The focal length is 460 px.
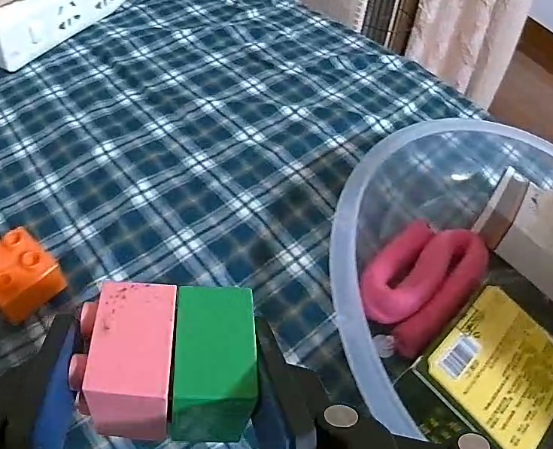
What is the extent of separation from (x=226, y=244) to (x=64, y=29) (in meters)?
0.23

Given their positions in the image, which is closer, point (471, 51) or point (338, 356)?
point (338, 356)

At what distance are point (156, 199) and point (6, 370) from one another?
4.48 inches

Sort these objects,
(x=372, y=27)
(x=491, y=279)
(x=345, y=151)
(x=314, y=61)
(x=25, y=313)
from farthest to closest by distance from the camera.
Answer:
(x=372, y=27), (x=314, y=61), (x=345, y=151), (x=491, y=279), (x=25, y=313)

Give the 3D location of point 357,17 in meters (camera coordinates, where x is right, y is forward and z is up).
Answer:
(0.110, 0.526, 0.248)

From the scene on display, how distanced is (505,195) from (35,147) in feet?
0.89

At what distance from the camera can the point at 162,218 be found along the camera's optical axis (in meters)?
0.23

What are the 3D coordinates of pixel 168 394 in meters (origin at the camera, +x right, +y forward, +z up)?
(-0.022, 0.095, -0.038)

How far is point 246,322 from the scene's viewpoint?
0.11 meters

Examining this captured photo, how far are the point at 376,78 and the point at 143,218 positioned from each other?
207mm

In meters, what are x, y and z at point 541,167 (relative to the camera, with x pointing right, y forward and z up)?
(0.184, 0.278, 0.035)

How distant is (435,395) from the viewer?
0.15 meters

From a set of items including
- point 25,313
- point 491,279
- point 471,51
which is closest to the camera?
point 25,313

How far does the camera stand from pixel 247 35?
0.34 metres

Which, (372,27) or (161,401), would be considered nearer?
(161,401)

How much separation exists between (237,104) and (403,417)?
21.1 centimetres

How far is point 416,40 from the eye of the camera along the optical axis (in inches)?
33.54

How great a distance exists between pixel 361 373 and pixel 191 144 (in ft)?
0.54

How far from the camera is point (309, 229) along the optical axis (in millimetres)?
235

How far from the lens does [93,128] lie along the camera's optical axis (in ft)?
0.85

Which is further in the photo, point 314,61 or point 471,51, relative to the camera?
point 471,51

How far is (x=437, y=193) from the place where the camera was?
266 mm

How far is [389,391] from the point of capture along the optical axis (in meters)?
0.16
